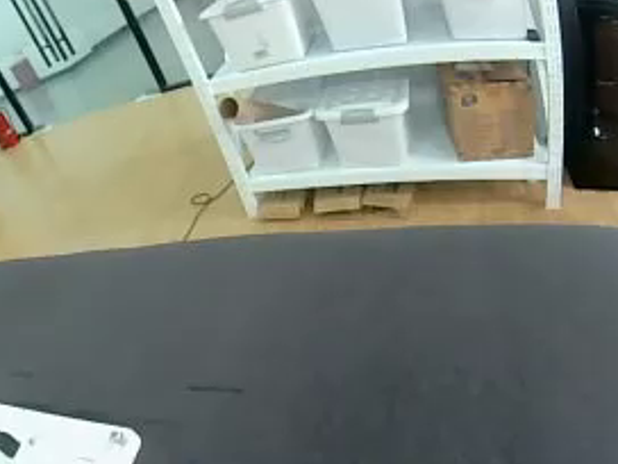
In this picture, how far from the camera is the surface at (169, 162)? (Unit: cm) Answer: 223.4 centimetres
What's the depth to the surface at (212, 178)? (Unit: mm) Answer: 1997 millimetres
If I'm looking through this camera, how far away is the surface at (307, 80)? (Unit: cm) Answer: 153.2 centimetres
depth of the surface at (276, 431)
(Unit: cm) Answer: 30.4 centimetres
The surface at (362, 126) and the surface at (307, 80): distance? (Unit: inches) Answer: 9.9 inches
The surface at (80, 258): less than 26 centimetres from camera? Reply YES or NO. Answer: NO
